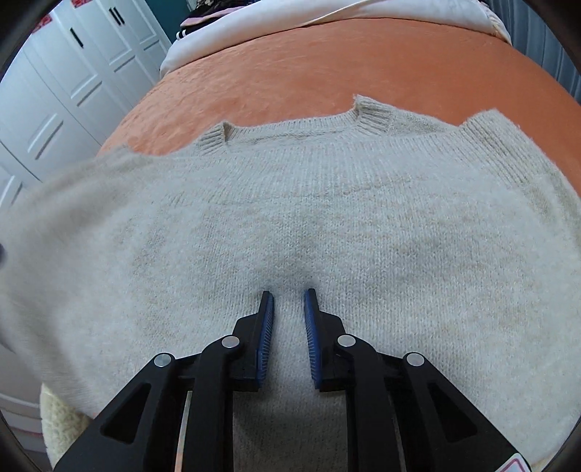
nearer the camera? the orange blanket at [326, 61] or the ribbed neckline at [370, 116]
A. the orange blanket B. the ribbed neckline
B.
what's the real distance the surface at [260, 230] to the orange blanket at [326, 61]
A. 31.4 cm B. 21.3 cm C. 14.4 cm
A.
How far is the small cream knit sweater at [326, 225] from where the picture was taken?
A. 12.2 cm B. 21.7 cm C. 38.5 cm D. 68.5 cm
A.
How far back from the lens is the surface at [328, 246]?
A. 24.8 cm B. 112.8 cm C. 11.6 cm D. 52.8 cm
C.
